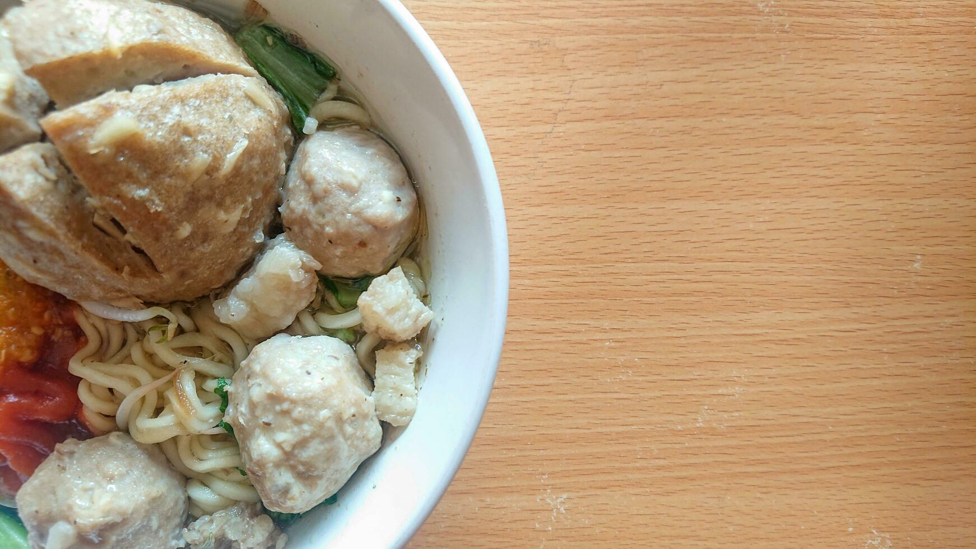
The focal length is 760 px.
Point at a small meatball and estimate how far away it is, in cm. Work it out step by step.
Pixel: (302, 419)
Opposite edges: (301, 511), (302, 338)
Size in pixels = √((302 - 301)² + (511 - 338)²) = 173 px
Actual size ≈ 4.0 cm
Depth = focal length · actual size / size in pixels = 760 · 4.0 / 173 = 17.6 cm
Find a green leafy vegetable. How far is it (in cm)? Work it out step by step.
Pixel: (286, 67)
Opposite edges: (246, 24), (317, 101)
Size in pixels = √((317 - 246)² + (101 - 24)²) = 105 px
Actual size ≈ 2.7 cm
Depth = focal length · actual size / size in pixels = 760 · 2.7 / 105 = 19.5 cm
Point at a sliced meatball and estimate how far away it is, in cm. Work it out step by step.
Pixel: (181, 173)
Opposite edges: (70, 107), (265, 228)
Size in pixels = √((265 - 70)² + (228 - 107)²) = 229 px
Actual size ≈ 5.1 cm
Depth = focal length · actual size / size in pixels = 760 · 5.1 / 229 = 16.9 cm
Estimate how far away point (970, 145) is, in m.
0.246
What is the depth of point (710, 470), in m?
0.231
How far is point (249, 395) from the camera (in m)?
0.178
